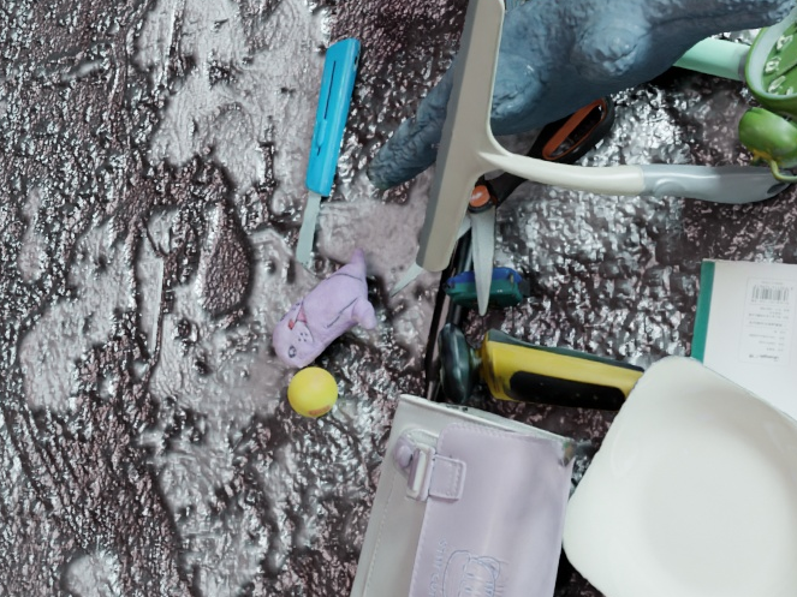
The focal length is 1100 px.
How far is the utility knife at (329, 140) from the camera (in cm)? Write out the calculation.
Opposite edges: (346, 38), (307, 269)
Real span across the view: about 20.8 cm
Span in pixels = sqrt((346 - 307)^2 + (269 - 38)^2) = 234 px
Distance from the camera = focal length * real span / span in pixels = 1100 * 20.8 / 234 = 97.8 cm
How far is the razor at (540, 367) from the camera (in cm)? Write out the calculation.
Opposite edges: (438, 350), (641, 376)
Real span across the view: about 14.7 cm
Span in pixels = sqrt((641 - 438)^2 + (376 - 350)^2) = 205 px
Distance from the camera = focal length * real span / span in pixels = 1100 * 14.7 / 205 = 78.9 cm
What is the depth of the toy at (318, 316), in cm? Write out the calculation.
Opposite edges: (275, 354), (367, 275)
Real span across the view: about 10.0 cm
Span in pixels = sqrt((367 - 275)^2 + (354 - 275)^2) = 121 px
Distance from the camera = focal length * real span / span in pixels = 1100 * 10.0 / 121 = 90.9 cm
